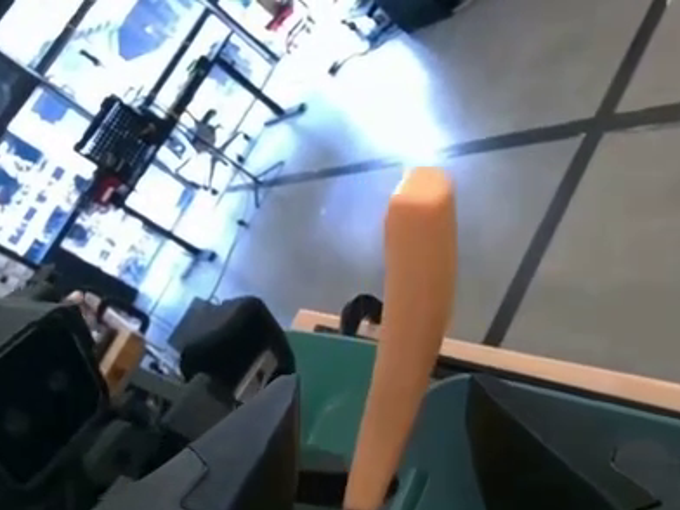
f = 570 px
Please say distance from gripper finger tip until the orange handle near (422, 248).
The gap is 1.2 in.
